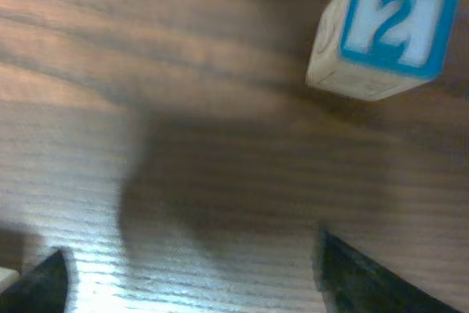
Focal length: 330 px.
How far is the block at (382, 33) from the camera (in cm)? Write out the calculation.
Real size ≈ 4.0 cm
Opposite edges: (321, 19), (446, 49)
Size in pixels = √((446 − 321)² + (49 − 19)²) = 129 px
Depth = focal length × real size ÷ size in pixels = 330 × 4.0 ÷ 129 = 10.2 cm
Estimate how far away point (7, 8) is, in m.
0.131
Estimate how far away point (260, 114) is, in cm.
12.6
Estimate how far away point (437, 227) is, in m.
0.122
